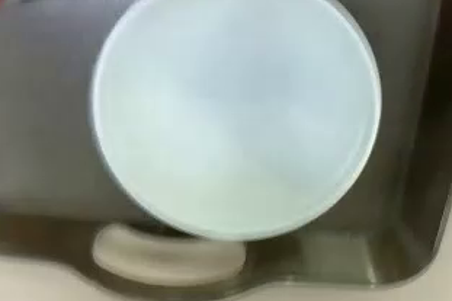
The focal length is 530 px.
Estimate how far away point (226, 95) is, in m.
0.249
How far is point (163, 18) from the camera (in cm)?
21.4
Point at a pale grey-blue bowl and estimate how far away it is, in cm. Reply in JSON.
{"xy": [234, 103], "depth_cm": 25.0}
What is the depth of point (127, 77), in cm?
22.1
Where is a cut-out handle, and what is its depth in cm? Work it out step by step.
Position in the image: (169, 258)
Edges: (92, 248), (240, 270)
Apparent size = √((240 − 92)² + (270 − 248)²) = 150 px
Actual size ≈ 8.4 cm
Distance = focal length × actual size ÷ apparent size = 530 × 8.4 ÷ 150 = 29.7 cm
